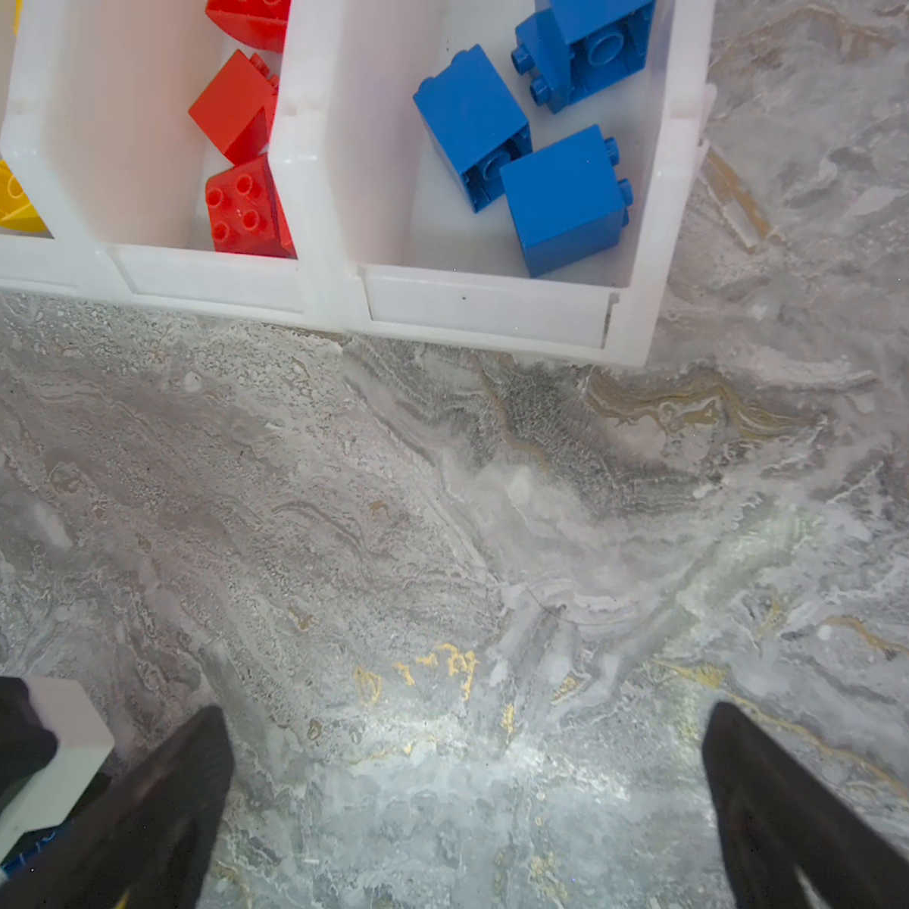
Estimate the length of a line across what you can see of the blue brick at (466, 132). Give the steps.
True size: about 3.3 cm
Edge pixels: (439, 149), (517, 103)
Size in the image = sqrt((517 - 439)^2 + (149 - 103)^2) = 91 px
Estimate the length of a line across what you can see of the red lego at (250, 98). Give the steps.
True size: about 4.1 cm
Edge pixels: (214, 144), (271, 73)
Size in the image = sqrt((271 - 214)^2 + (144 - 73)^2) = 91 px
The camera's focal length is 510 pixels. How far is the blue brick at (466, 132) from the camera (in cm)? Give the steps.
Depth = focal length * true size / size in the image = 510 * 3.3 / 91 = 18.5 cm
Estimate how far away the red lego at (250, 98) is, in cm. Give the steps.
Depth = focal length * true size / size in the image = 510 * 4.1 / 91 = 23.0 cm
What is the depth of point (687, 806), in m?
0.197
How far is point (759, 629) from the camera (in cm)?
19.4
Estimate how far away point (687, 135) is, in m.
0.136
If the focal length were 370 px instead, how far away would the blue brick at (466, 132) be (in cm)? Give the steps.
Depth = focal length * true size / size in the image = 370 * 3.3 / 91 = 13.4 cm
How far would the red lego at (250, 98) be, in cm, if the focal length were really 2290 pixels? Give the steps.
Depth = focal length * true size / size in the image = 2290 * 4.1 / 91 = 103.2 cm
